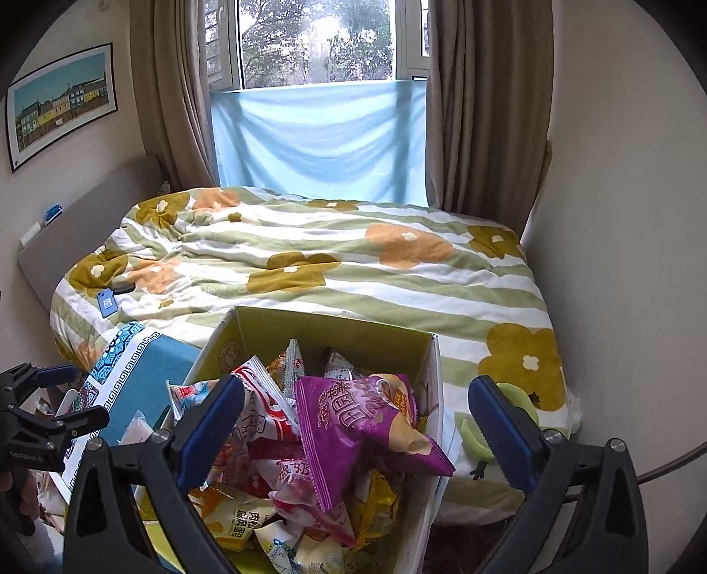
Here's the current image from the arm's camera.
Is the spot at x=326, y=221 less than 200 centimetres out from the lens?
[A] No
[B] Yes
[B] Yes

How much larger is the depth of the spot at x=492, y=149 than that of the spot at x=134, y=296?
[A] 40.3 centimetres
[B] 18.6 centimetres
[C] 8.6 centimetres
[B] 18.6 centimetres

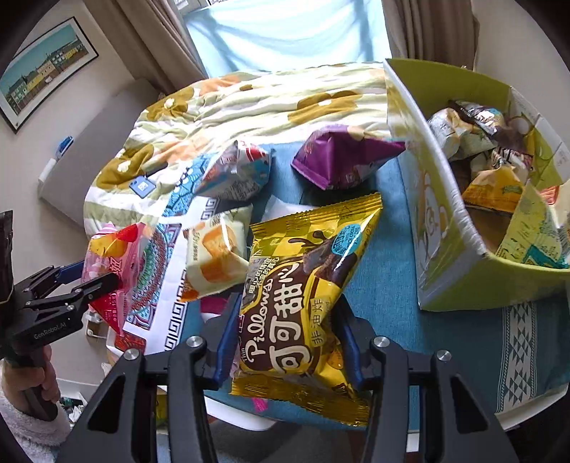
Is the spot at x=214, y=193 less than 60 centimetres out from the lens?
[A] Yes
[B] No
[A] Yes

